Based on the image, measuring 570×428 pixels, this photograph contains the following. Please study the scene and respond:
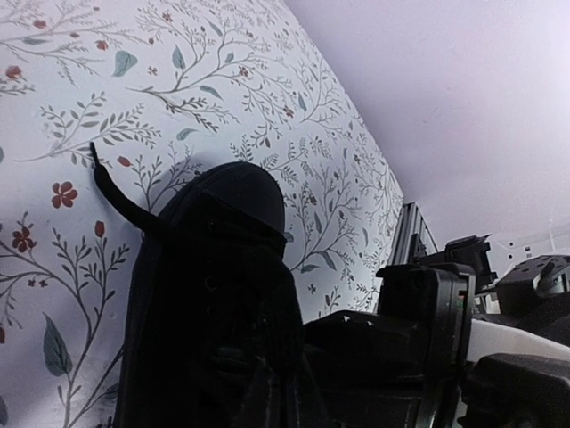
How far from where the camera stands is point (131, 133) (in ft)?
0.616

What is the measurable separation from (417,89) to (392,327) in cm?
56.5

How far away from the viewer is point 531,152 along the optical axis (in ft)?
1.637

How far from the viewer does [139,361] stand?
0.113m

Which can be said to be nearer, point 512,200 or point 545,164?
point 545,164

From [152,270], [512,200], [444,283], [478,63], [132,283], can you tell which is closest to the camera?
[444,283]

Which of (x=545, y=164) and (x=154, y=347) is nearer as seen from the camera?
(x=154, y=347)

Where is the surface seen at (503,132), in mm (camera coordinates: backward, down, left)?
(-506, -162, -463)

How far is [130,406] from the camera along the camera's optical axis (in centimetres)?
10.7

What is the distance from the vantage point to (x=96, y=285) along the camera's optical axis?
0.141m

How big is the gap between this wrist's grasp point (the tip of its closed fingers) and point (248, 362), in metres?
0.013

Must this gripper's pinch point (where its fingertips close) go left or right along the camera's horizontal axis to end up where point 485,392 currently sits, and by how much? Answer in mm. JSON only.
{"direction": "right", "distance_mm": 59}

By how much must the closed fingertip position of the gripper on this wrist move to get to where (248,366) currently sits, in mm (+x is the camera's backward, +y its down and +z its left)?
(-4, 4, 12)

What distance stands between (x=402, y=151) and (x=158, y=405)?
633mm

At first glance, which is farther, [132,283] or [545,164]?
[545,164]

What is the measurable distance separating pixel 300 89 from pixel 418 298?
36.3 cm

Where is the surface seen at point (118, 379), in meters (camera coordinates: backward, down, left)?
(-0.129, 0.091, 0.087)

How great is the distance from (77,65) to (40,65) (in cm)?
2.8

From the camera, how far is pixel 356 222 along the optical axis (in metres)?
0.393

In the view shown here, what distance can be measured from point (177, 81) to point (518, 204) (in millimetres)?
737

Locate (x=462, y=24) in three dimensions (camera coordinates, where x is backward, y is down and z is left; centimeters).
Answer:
(-43.2, -35.0, -34.2)

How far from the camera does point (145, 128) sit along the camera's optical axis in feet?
0.650

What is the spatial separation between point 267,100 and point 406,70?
35.7 centimetres

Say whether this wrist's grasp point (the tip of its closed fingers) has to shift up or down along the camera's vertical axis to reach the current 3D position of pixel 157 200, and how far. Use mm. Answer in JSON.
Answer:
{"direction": "up", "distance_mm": 58}

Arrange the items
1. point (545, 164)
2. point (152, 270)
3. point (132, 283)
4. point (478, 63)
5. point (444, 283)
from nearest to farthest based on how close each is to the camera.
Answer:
point (444, 283), point (152, 270), point (132, 283), point (478, 63), point (545, 164)

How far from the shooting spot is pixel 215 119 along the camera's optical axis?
0.841 ft

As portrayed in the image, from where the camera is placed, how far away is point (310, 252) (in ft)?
0.963
